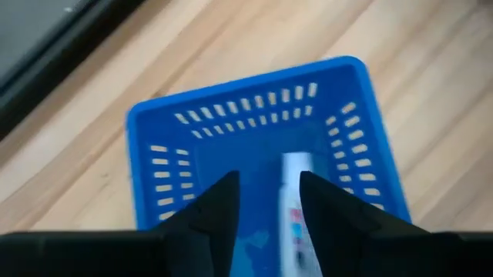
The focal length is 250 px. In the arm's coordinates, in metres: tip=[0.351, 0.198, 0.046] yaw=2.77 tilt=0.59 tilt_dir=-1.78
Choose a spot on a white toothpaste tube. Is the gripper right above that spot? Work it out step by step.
White toothpaste tube: at (295, 220)
Where the gripper would land: (273, 188)
Gap right in the picture ≈ 0.012 m
Gap up in the picture ≈ -0.018 m
Picture right, in the arm's axes = (cos(yaw), sin(yaw)) = (cos(2.77), sin(2.77)) = (-0.932, 0.363)
Picture up, in the arm's axes = (-sin(yaw), cos(yaw)) = (-0.363, -0.932)
Move = gap right × picture right + gap up × picture up = 0.012 × (-0.932, 0.363) + (-0.018) × (-0.363, -0.932) = (-0.005, 0.021) m
Goal = tip + move = (0.351, 0.198) + (-0.005, 0.021) = (0.346, 0.219) m
Length of the move = √((-0.005)² + 0.021²) = 0.022 m
Lined up (within 0.02 m)? 0.022 ≥ 0.02, so no
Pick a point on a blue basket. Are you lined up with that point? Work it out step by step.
Blue basket: at (166, 165)
Where the gripper would land: (273, 188)
Gap right in the picture ≈ -0.057 m
Gap up in the picture ≈ 0.011 m
Picture right, in the arm's axes = (cos(yaw), sin(yaw)) = (cos(2.77), sin(2.77)) = (-0.932, 0.363)
Picture up, in the arm's axes = (-sin(yaw), cos(yaw)) = (-0.363, -0.932)
Move = gap right × picture right + gap up × picture up = -0.057 × (-0.932, 0.363) + 0.011 × (-0.363, -0.932) = (0.049, -0.031) m
Goal = tip + move = (0.351, 0.198) + (0.049, -0.031) = (0.400, 0.167) m
Length of the move = √(0.049² + (-0.031)²) = 0.058 m
Lined up (within 0.02 m)? 0.058 ≥ 0.02, so no
